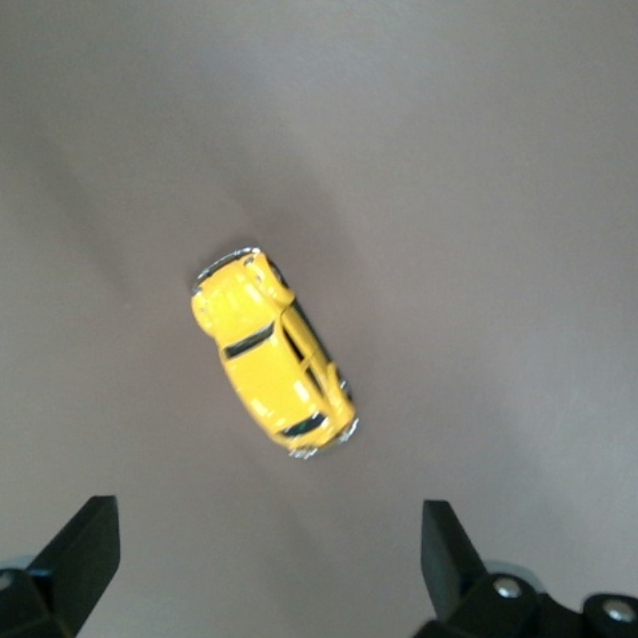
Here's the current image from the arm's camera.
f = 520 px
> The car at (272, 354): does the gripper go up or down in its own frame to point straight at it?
It's up.
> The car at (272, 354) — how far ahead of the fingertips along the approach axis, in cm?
It's 8.0 centimeters.
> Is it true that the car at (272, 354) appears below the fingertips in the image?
No.
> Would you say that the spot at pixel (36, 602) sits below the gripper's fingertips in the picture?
Yes.
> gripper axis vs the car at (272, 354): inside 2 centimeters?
no
